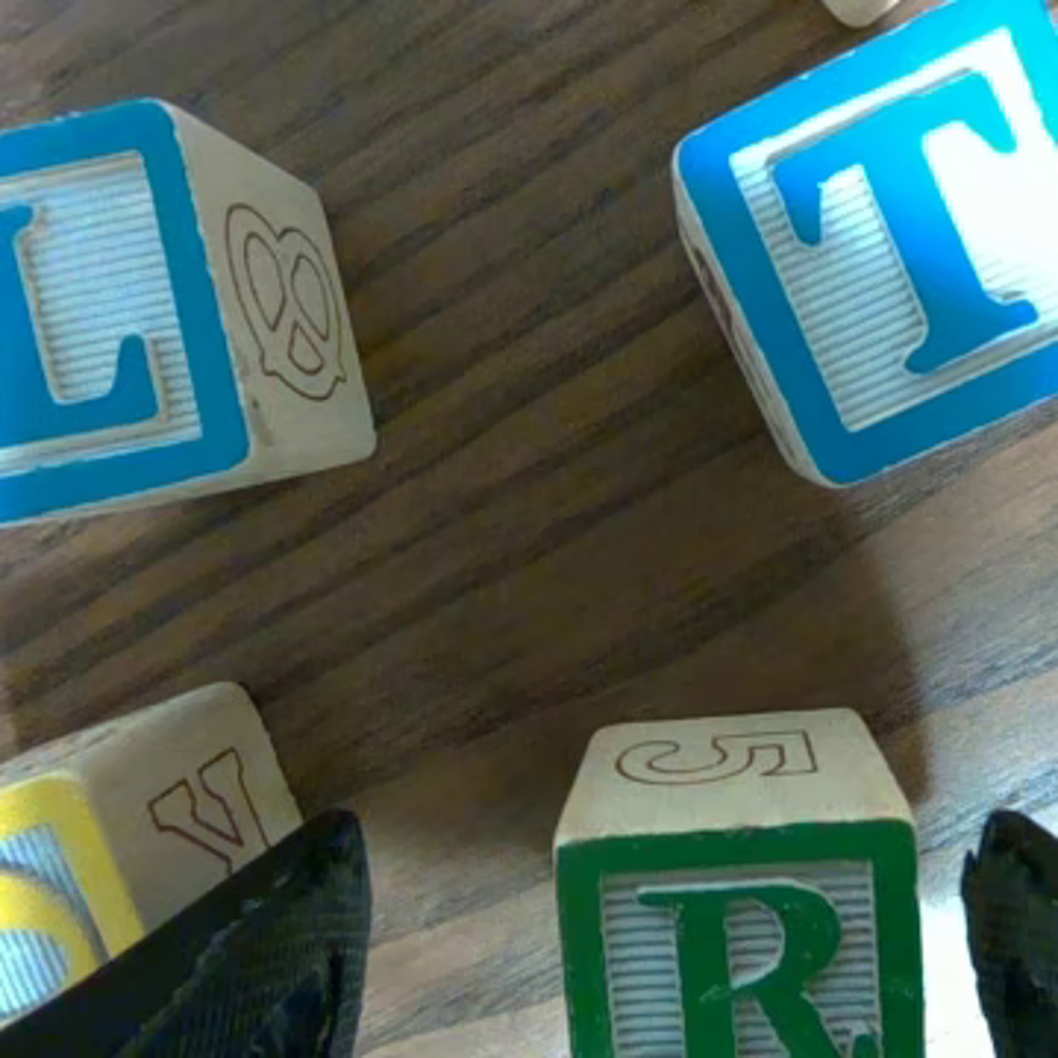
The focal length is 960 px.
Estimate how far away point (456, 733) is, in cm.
10.9
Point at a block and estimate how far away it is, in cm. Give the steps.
Pixel: (86, 263)
Edge pixels: (54, 123), (144, 503)
Span in pixels = sqrt((144 - 54)^2 + (503 - 123)^2) = 391 px
True span: about 3.0 cm
Distance from the camera = focal length * true span / span in pixels = 960 * 3.0 / 391 = 7.4 cm
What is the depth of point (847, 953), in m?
0.077
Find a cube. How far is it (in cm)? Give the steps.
Pixel: (733, 839)
Edge pixels: (556, 884), (915, 884)
Span in pixels = 915 - 556 = 359 px
True span: about 2.9 cm
Distance from the camera = focal length * true span / span in pixels = 960 * 2.9 / 359 = 7.8 cm
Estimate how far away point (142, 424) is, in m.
0.076
